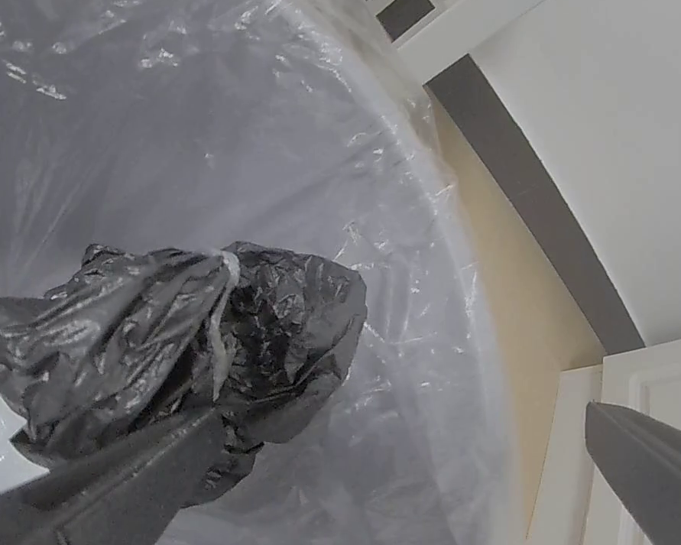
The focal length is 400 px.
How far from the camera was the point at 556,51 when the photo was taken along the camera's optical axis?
49.2 cm

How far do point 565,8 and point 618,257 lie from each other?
49.0cm

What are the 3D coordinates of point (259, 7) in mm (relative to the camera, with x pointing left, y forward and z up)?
(24, 92, 71)

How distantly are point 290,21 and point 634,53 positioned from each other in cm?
61.2

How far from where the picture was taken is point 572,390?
600 millimetres

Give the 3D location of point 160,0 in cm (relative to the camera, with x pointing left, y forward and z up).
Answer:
(5.2, 8.9, 7.2)

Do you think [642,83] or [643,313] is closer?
[642,83]

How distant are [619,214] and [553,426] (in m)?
0.399

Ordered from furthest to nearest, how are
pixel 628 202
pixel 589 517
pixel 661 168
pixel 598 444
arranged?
pixel 628 202
pixel 661 168
pixel 589 517
pixel 598 444

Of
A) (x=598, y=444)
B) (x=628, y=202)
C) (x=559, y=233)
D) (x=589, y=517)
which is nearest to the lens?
(x=598, y=444)

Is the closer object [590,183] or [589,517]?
[589,517]

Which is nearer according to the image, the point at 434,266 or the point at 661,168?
the point at 434,266

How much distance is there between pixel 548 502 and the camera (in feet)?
1.595

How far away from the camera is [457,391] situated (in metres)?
0.101

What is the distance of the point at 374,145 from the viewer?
0.353 ft

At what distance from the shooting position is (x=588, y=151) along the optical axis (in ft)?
1.871

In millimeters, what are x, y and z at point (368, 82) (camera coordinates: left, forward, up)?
(-7, 102, 53)

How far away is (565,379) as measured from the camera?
0.628 meters

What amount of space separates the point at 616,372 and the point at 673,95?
45.1cm

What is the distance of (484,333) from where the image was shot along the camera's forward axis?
103mm

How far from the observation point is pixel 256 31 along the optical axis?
97mm

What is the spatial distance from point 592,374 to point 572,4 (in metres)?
0.598

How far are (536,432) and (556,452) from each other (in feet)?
0.160
